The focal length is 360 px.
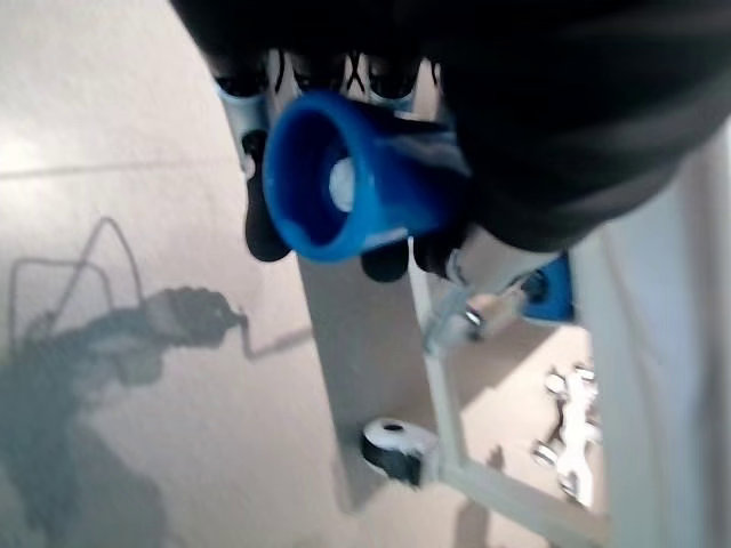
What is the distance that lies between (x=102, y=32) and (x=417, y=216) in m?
0.561

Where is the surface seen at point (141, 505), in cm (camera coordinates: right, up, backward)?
(-28.5, -26.0, -43.9)

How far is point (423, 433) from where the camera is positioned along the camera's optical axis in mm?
620

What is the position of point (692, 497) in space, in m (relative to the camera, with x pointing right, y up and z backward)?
(0.198, -0.127, -0.221)

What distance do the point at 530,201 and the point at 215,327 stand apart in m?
0.495

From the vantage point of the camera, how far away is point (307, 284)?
1.902ft

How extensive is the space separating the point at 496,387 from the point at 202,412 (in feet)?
2.302

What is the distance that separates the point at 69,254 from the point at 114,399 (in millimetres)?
175

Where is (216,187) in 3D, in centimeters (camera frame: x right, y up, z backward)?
(-21.9, 14.7, -50.1)

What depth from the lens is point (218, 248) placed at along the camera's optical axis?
500 millimetres

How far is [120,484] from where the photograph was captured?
0.428 meters

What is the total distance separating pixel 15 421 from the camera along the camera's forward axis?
0.374 meters

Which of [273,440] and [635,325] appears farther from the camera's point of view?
[273,440]

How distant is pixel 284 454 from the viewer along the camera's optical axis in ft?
1.806

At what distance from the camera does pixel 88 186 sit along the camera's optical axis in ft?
1.367

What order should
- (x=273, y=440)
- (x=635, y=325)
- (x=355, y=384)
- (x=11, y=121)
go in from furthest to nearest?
(x=355, y=384)
(x=273, y=440)
(x=11, y=121)
(x=635, y=325)

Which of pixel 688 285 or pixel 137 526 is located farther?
pixel 137 526

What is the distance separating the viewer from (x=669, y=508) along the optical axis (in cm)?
23.4

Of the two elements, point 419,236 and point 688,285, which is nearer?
point 419,236

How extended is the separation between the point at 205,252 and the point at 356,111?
1.503ft

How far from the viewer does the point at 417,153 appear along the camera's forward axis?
8.6cm

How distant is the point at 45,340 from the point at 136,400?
11.5cm

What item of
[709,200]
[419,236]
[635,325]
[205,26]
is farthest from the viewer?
[635,325]
